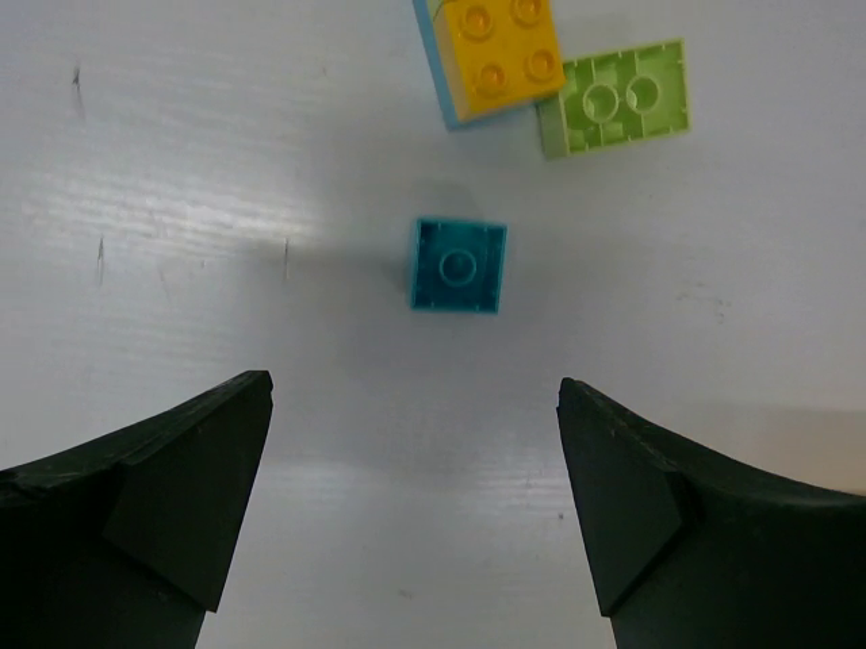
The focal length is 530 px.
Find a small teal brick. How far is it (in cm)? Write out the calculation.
Pixel: (458, 253)
Endpoints: (455, 310), (461, 221)
Apparent size = sqrt((461 - 455)^2 + (310 - 221)^2) = 89 px
Actual size: about 3.1 cm
Distance from the camera = focal length * actual size / apparent size = 530 * 3.1 / 89 = 18.5 cm
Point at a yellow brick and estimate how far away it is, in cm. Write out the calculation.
Pixel: (497, 43)
Endpoints: (442, 62), (555, 38)
Apparent size = sqrt((555 - 442)^2 + (62 - 38)^2) = 116 px
Actual size: about 3.5 cm
Distance from the camera = focal length * actual size / apparent size = 530 * 3.5 / 116 = 16.0 cm
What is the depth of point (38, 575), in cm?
6.4
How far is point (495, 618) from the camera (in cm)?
24.5
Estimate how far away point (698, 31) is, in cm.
20.2
